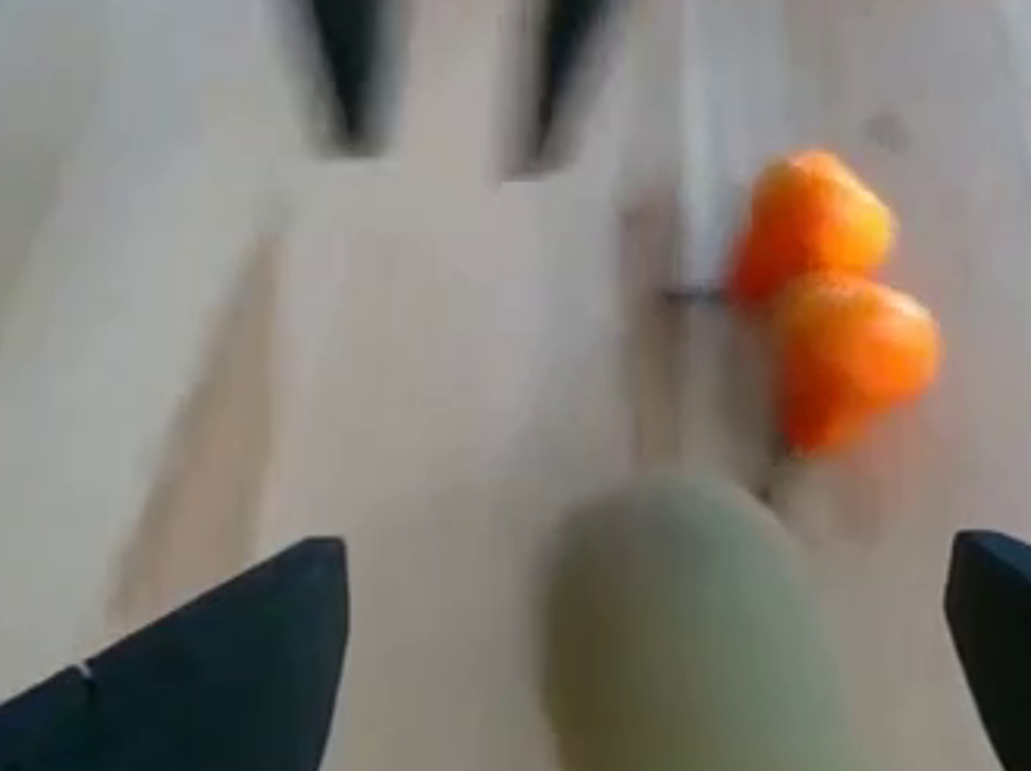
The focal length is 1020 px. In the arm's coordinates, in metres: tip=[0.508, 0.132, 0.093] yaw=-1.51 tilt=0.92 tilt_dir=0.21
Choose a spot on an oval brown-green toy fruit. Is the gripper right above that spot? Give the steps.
Oval brown-green toy fruit: at (706, 675)
Going straight down, the gripper lands at: (726, 754)
Offset right in the picture ~ -0.002 m
Offset up in the picture ~ 0.014 m
Picture right, in the arm's axes = (cos(yaw), sin(yaw)) = (cos(-1.51), sin(-1.51)) = (0.061, -0.998)
Picture up, in the arm's axes = (-sin(yaw), cos(yaw)) = (0.998, 0.061)
Move = offset right * picture right + offset up * picture up = -0.002 * (0.061, -0.998) + 0.014 * (0.998, 0.061) = (0.014, 0.003) m
Goal = tip + move = (0.508, 0.132) + (0.014, 0.003) = (0.522, 0.135) m
Distance to move = sqrt(0.014**2 + 0.003**2) = 0.014 m
Lined up (within 0.02 m)? 0.014 < 0.02, so yes
